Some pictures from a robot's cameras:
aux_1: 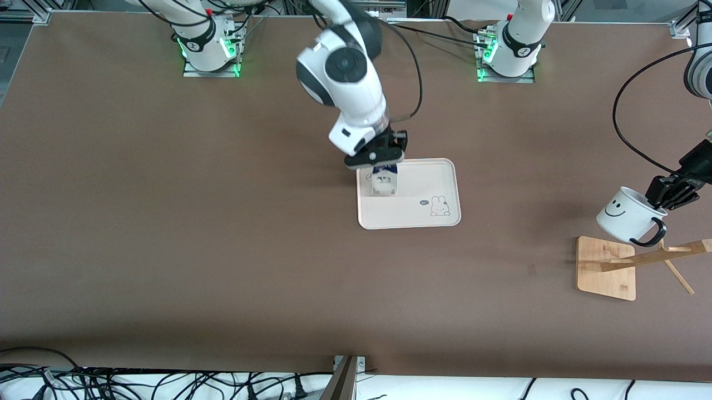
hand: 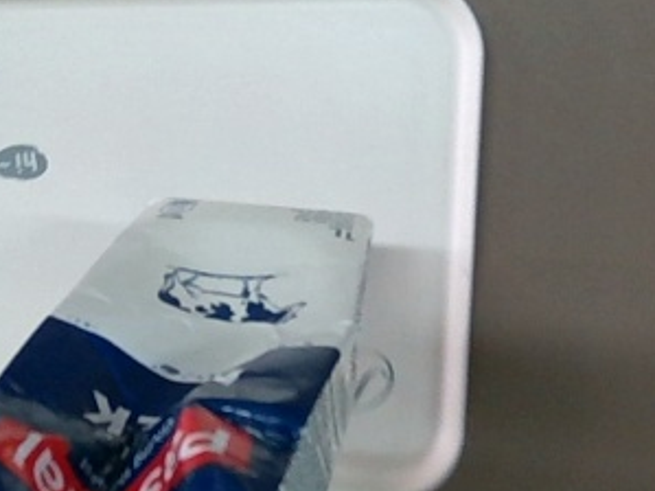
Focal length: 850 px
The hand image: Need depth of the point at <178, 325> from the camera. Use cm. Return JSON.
{"estimate_cm": 18.4}

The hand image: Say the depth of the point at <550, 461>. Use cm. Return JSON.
{"estimate_cm": 37.2}

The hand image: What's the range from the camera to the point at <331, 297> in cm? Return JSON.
{"estimate_cm": 21.9}

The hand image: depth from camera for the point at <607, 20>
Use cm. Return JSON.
{"estimate_cm": 34.9}

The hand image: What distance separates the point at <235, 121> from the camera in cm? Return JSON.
{"estimate_cm": 36.7}

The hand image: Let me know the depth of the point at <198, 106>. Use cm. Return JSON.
{"estimate_cm": 36.8}

